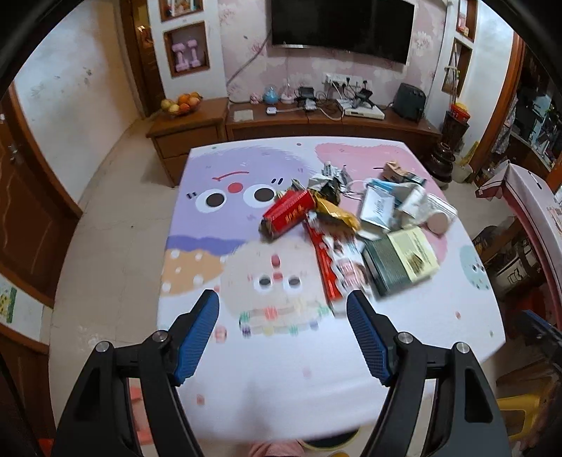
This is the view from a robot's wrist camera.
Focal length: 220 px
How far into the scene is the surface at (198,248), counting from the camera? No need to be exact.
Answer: Around 0.36 m.
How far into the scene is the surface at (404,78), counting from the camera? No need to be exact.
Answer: Around 1.23 m.
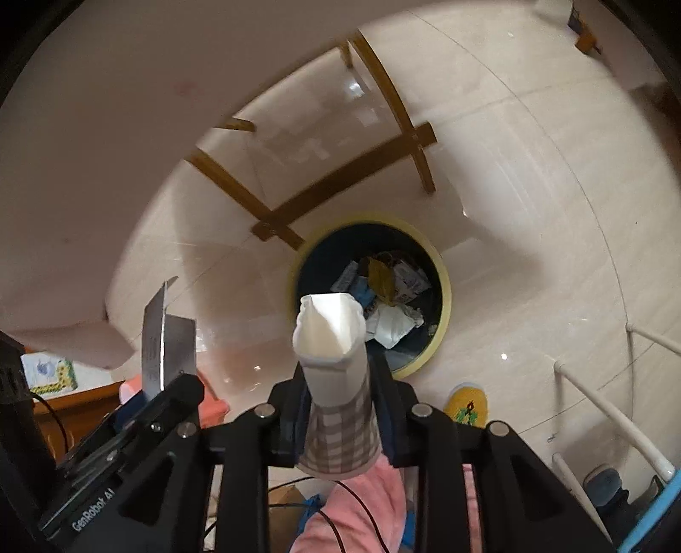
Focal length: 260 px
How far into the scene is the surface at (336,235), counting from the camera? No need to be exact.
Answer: Around 0.38 m.
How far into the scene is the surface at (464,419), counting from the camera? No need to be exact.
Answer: Around 0.47 m.
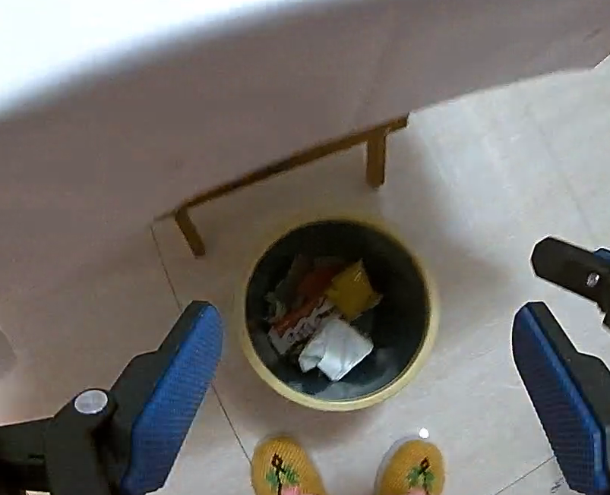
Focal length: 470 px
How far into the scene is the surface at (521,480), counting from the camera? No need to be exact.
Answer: Around 0.74 m.
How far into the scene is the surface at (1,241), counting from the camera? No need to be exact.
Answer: Around 0.23 m.
